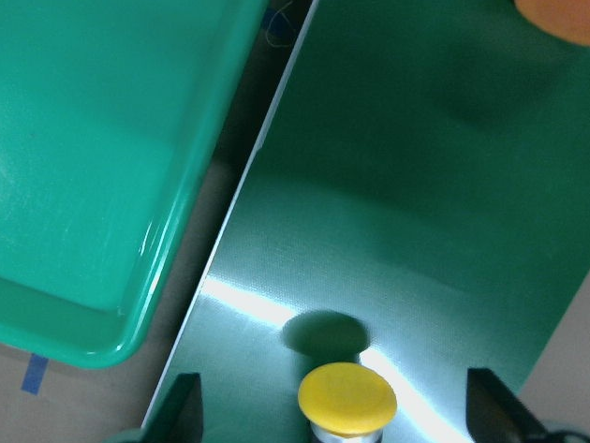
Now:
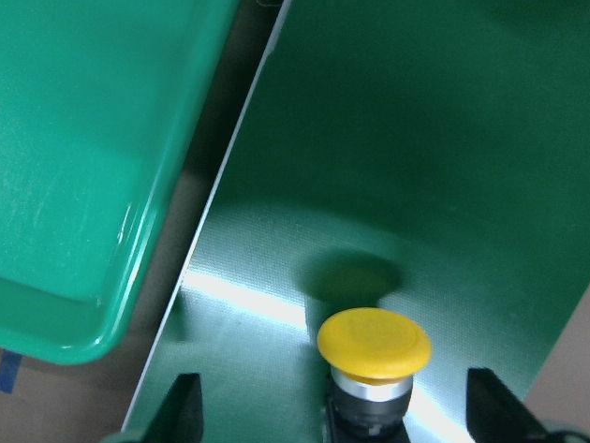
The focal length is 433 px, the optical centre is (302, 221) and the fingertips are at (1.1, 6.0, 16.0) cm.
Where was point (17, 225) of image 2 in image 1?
[47, 240]
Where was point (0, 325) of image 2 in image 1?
[30, 331]
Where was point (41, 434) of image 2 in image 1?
[63, 433]
